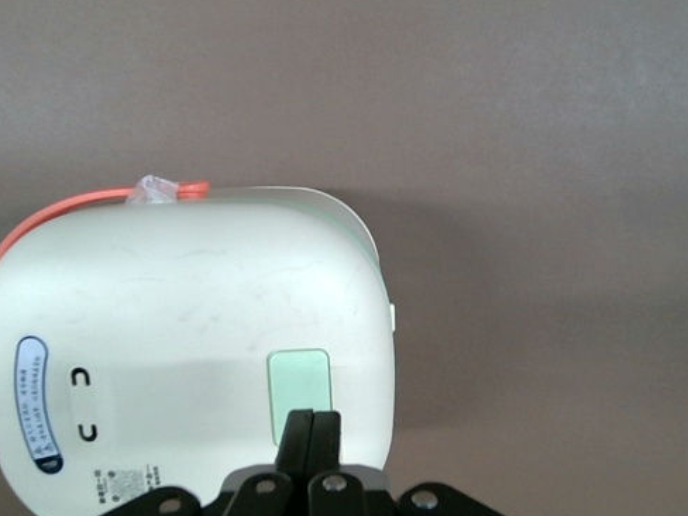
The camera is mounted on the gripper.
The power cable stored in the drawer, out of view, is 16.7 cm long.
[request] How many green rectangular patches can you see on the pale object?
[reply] Just one
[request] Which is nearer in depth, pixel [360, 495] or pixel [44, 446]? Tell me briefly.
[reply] Between pixel [44, 446] and pixel [360, 495], the nearer to the camera turns out to be pixel [360, 495].
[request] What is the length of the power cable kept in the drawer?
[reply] 16.7 cm
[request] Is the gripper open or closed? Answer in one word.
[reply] Closed
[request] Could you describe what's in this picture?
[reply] A pale, rounded device or container sits on a plain brownish-grey surface, with an orange strap or cord along its top edge. Its face has a long rounded label, a green patch, two curved black marks and some small print with a square code. A black gripper reaches in from the bottom of the view.
